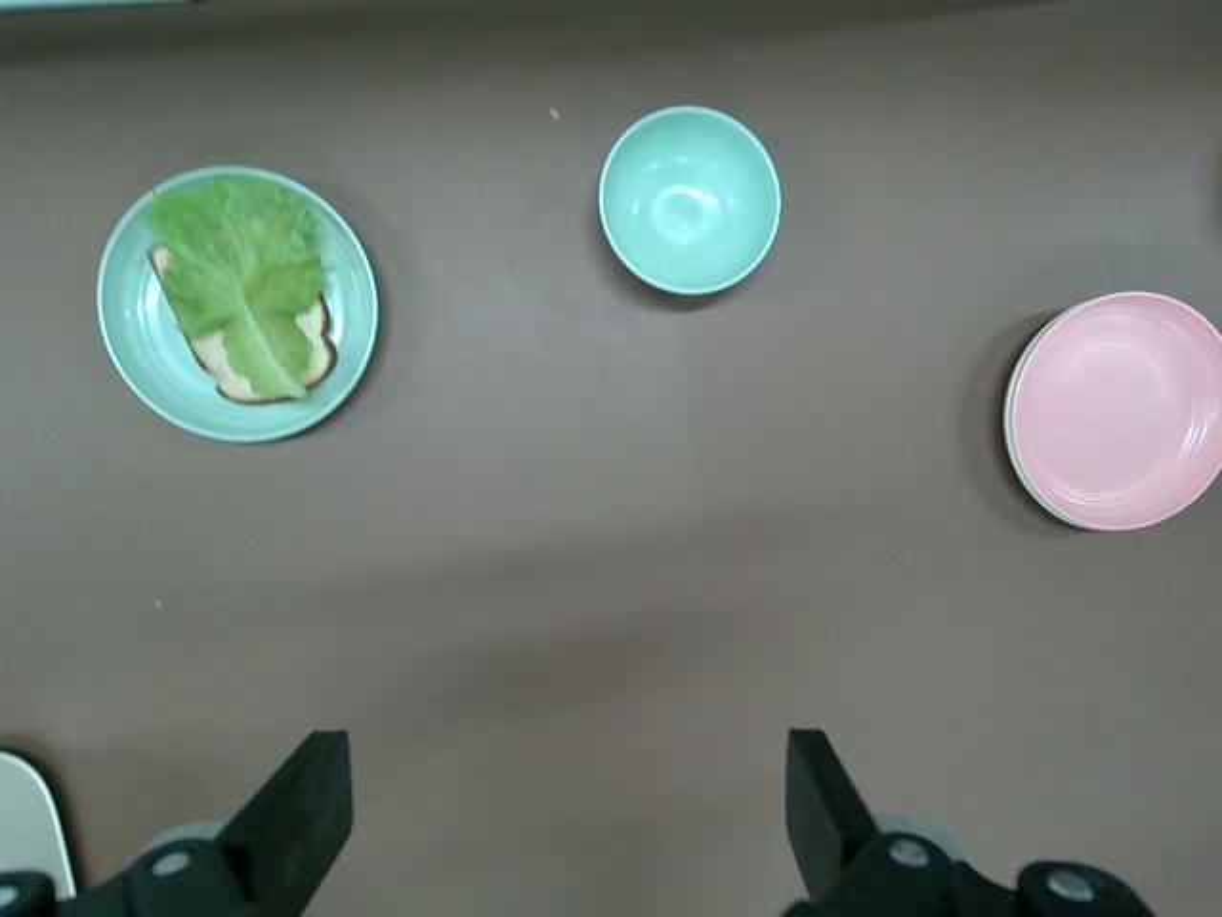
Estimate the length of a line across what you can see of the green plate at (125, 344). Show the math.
Physical size ≈ 20.5 cm
Edge pixels: (96, 304), (379, 304)
Apparent size = 379 − 96 = 283 px
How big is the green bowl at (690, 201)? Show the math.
Physical size ≈ 14.2 cm
Edge pixels: (690, 106), (690, 297)
Apparent size = 297 − 106 = 191 px
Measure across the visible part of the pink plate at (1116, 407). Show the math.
Physical size ≈ 19.6 cm
Edge pixels: (1112, 295), (1112, 530)
Apparent size = 530 − 295 = 235 px
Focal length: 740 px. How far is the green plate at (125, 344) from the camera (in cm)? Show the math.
Depth = focal length × physical size ÷ apparent size = 740 × 20.5 ÷ 283 = 53.6 cm
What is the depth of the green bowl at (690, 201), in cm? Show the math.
Depth = focal length × physical size ÷ apparent size = 740 × 14.2 ÷ 191 = 55.0 cm
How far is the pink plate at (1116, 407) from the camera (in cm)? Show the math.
Depth = focal length × physical size ÷ apparent size = 740 × 19.6 ÷ 235 = 61.7 cm
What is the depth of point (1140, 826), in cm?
66.6
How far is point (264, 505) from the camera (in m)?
0.581
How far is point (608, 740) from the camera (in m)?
0.618
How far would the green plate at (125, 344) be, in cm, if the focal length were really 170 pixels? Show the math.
Depth = focal length × physical size ÷ apparent size = 170 × 20.5 ÷ 283 = 12.3 cm
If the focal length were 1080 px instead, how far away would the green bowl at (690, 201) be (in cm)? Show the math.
Depth = focal length × physical size ÷ apparent size = 1080 × 14.2 ÷ 191 = 80.3 cm
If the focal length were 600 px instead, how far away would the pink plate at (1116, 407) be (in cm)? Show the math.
Depth = focal length × physical size ÷ apparent size = 600 × 19.6 ÷ 235 = 50.0 cm
